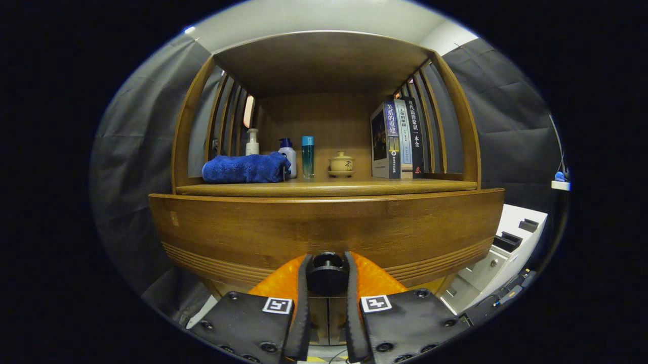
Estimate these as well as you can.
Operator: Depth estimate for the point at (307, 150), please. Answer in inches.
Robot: Estimated at 20.0 in.
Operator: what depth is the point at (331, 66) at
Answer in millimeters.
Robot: I'd estimate 363 mm.
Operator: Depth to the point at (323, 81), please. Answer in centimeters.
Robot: It's roughly 46.0 cm from the lens.
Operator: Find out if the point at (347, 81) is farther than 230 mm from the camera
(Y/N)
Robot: Y
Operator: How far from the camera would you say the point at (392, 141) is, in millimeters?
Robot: Approximately 391 mm.
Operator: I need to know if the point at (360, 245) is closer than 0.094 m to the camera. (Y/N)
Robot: N
